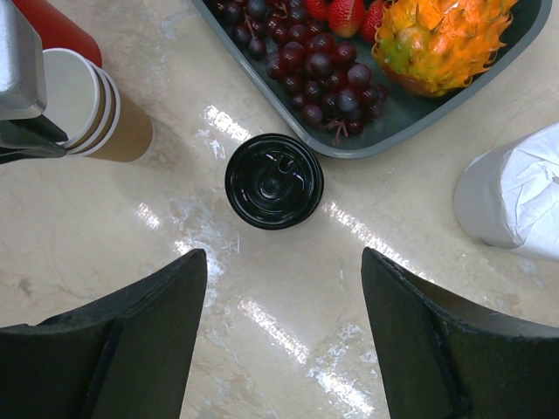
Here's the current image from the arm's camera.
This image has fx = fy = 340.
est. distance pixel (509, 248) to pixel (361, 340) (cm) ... 17
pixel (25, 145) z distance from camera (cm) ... 24
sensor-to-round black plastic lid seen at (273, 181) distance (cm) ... 34
